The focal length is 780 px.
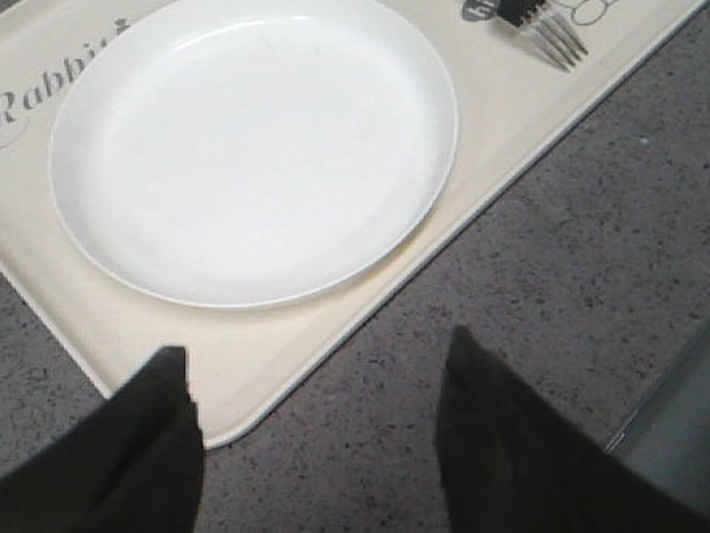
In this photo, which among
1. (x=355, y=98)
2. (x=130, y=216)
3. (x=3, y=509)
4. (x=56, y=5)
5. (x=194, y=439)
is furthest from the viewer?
(x=56, y=5)

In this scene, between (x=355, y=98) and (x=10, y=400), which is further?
(x=355, y=98)

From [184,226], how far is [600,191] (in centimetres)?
18.2

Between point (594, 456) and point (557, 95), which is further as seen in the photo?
point (557, 95)

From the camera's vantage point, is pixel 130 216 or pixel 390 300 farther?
pixel 130 216

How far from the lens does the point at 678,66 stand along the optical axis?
0.37 meters

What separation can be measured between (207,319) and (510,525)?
0.800ft

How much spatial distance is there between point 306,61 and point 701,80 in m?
0.19

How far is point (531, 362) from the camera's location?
1.003 feet

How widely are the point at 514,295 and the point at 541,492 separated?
239mm

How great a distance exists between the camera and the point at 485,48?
38.5 centimetres

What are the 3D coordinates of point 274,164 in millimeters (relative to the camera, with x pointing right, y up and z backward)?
(-37, 47, -359)

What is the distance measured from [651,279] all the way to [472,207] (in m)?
0.08

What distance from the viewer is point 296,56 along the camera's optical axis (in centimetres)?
39.0

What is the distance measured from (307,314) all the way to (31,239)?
0.440ft

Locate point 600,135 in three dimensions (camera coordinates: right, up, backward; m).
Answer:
(0.110, 0.059, -0.355)

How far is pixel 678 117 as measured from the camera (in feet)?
1.17

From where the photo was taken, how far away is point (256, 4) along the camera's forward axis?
0.40 meters

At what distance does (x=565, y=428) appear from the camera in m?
0.09

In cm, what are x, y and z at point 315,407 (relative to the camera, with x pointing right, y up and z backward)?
(-1.5, -5.4, -30.3)

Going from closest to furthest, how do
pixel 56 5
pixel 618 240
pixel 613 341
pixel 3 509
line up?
pixel 3 509, pixel 613 341, pixel 618 240, pixel 56 5

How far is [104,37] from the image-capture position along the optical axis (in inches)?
16.24

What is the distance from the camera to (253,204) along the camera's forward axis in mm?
349
